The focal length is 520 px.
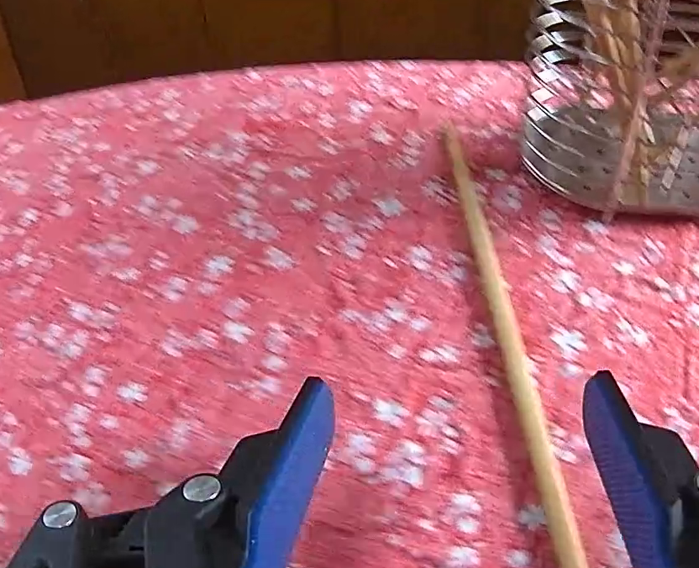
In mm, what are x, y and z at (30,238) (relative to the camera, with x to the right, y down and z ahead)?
(-180, -21, 248)

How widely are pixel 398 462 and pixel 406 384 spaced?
0.028 metres

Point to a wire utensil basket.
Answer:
(672,110)

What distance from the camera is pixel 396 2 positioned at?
1210 millimetres

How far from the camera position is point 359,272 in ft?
0.673

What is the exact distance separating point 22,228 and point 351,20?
1228 millimetres

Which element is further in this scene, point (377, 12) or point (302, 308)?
point (377, 12)

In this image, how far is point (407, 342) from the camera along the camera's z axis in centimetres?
18.1

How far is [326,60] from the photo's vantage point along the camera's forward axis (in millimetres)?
1370

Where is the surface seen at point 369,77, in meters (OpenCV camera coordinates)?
(0.009, -0.130, 0.312)

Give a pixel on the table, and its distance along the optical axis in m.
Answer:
(143, 244), 0.233 m

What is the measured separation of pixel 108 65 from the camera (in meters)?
1.419

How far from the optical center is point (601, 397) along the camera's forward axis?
0.097 m

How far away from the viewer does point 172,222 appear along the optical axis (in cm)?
24.0

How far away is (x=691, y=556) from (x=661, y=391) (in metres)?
0.112

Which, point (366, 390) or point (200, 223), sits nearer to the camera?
point (366, 390)

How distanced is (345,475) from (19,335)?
6.43 inches

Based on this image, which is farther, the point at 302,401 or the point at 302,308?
the point at 302,308

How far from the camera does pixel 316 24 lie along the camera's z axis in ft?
4.209
